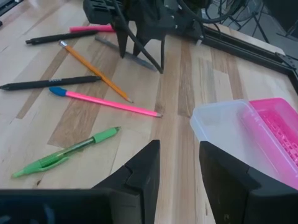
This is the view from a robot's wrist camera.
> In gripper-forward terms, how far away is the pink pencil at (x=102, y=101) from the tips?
21.5 cm
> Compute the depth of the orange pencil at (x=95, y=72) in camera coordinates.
36.2 cm
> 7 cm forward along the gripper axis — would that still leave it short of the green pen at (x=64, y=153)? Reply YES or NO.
YES
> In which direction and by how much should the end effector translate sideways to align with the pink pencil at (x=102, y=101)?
left: 10.6 cm
